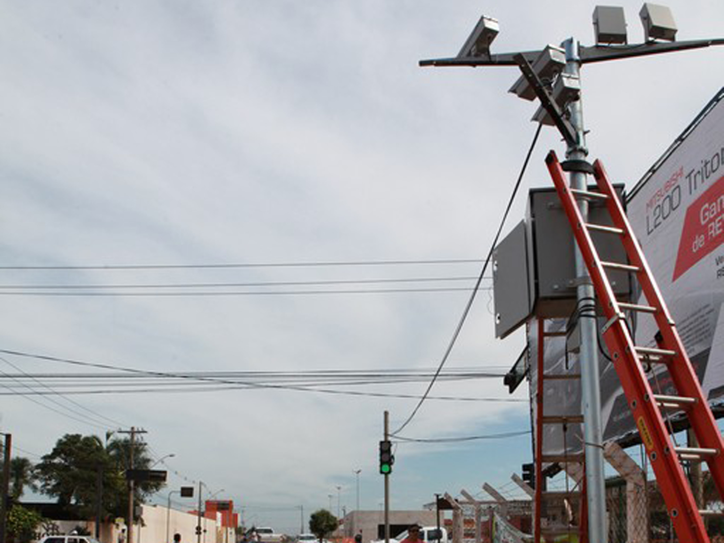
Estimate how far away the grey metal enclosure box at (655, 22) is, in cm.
626.6
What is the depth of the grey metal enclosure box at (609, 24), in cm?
617.6
